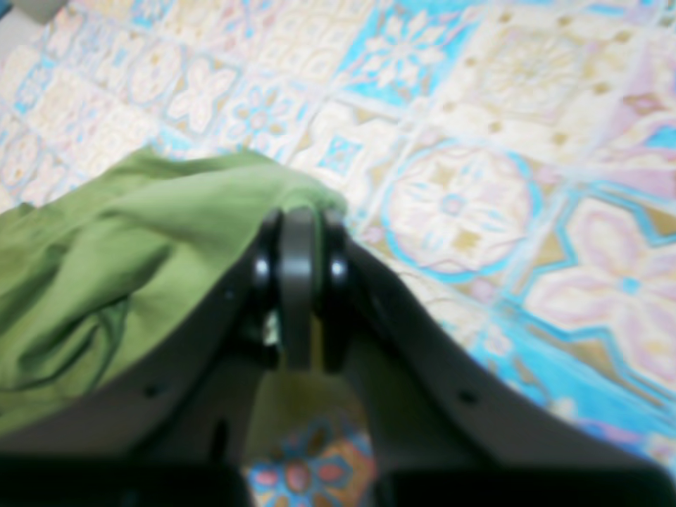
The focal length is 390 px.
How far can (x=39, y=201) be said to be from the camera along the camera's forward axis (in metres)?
0.43

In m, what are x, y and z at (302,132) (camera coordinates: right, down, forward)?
(-0.028, -0.093, 0.294)

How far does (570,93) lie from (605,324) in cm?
12.8

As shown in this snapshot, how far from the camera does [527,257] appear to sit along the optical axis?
0.21m

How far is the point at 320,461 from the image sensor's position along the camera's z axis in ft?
0.72

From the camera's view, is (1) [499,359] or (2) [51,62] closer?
(1) [499,359]

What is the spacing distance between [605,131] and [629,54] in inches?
1.86

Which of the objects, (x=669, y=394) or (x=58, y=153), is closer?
(x=669, y=394)

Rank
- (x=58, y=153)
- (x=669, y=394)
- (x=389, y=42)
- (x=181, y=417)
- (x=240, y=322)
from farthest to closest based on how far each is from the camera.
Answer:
(x=58, y=153)
(x=389, y=42)
(x=669, y=394)
(x=240, y=322)
(x=181, y=417)

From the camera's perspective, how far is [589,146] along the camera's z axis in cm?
21.2

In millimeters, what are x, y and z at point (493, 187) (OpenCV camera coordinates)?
(87, -37, 225)

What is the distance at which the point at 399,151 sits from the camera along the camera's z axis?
0.26 m

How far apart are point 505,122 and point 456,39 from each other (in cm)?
7.6

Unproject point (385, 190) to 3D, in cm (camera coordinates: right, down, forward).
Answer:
(3.0, -4.0, 25.1)

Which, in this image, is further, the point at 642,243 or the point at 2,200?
the point at 2,200

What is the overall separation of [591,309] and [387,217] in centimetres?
11.5

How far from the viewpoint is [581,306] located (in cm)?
19.2

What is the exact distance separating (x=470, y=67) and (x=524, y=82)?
0.119 ft

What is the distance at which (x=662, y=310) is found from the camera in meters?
0.18

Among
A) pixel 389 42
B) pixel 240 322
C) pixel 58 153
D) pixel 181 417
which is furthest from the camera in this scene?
pixel 58 153

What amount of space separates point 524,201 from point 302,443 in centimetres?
18.5

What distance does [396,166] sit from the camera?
9.99 inches

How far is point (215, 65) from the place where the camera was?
363 mm
